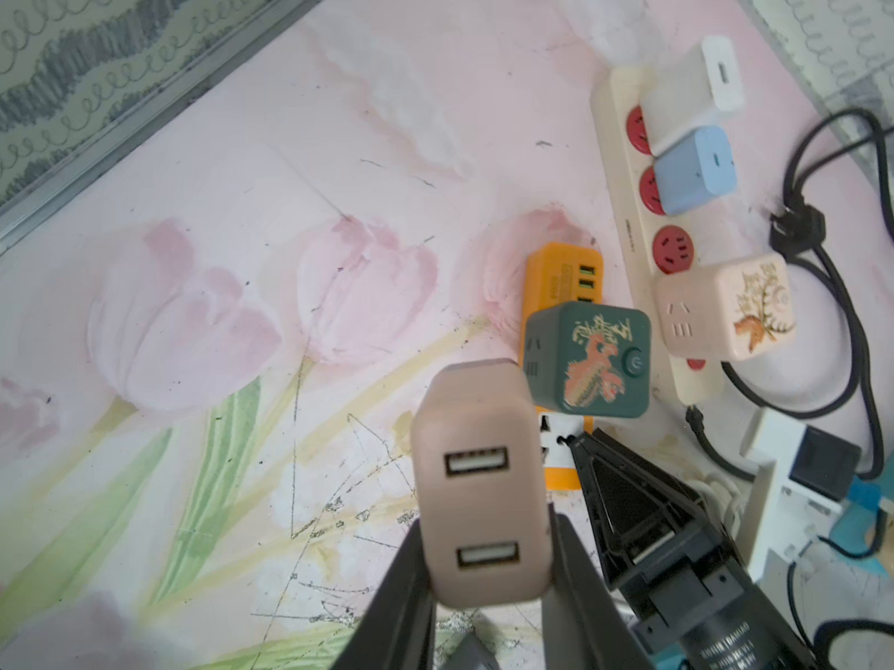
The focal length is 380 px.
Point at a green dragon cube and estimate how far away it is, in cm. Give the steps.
Location: (587, 340)
Endpoints: (585, 414), (588, 302)
Size in pixels = √((588 − 585)² + (414 − 302)²) = 112 px
True size ≈ 5.6 cm
Depth = focal length × true size ÷ size in pixels = 380 × 5.6 ÷ 112 = 19.0 cm
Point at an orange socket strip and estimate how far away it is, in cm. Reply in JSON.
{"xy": [565, 268], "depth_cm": 26.5}
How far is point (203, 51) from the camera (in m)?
0.277
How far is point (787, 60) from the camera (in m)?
0.388
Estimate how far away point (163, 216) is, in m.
0.235
